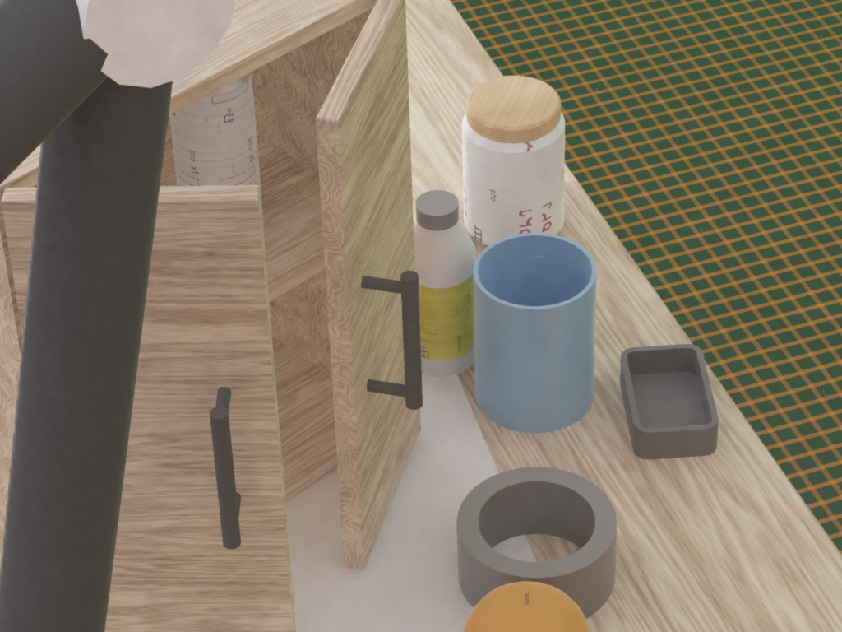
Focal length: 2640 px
How far does the camera sit from the bottle at (x=444, y=285)? (in feet) Roughly is fine. Just the number. 6
What is the range offset of the jar at (x=513, y=159) behind pixel (x=537, y=627)? (in feet) Roughly is fine. Just the number. 1
Please report the distance between the lens and the mug at (x=534, y=342). (in feet) Roughly is fine. Just the number. 6
Does pixel (x=708, y=396) fall at a range of less than 9.8 feet from the camera? Return a boolean. true
Can you tell me which is farther away, pixel (x=349, y=100) or pixel (x=579, y=284)? pixel (x=579, y=284)
From where the camera is, is pixel (x=315, y=477) the more distant one compared to pixel (x=417, y=183)? Return a boolean. false
